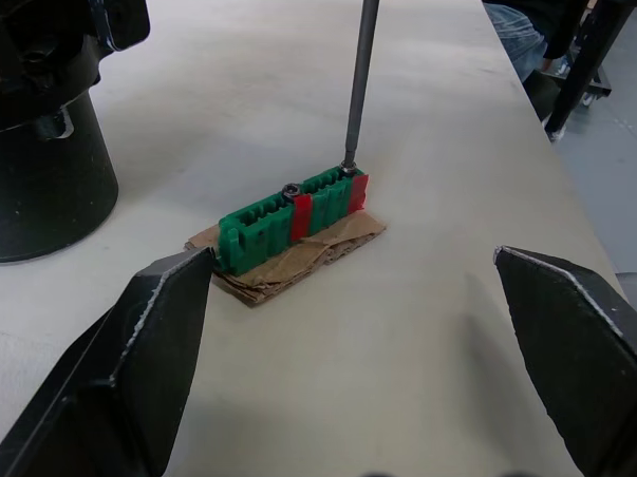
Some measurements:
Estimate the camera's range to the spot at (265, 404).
86 millimeters
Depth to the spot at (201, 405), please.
85 millimeters
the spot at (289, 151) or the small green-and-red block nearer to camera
The small green-and-red block
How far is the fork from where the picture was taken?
I can't answer that: there isn't a fork in the photo.
